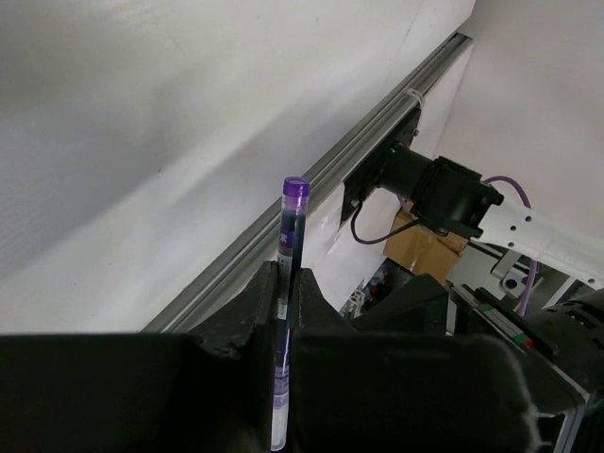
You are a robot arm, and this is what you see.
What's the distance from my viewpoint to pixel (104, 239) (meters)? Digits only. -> 0.191
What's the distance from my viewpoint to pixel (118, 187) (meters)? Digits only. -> 0.182
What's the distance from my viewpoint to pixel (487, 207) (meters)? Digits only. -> 0.435
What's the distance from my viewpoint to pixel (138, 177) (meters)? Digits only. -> 0.190
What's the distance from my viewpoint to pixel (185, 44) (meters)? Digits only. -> 0.173
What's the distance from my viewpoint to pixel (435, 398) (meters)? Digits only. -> 0.030
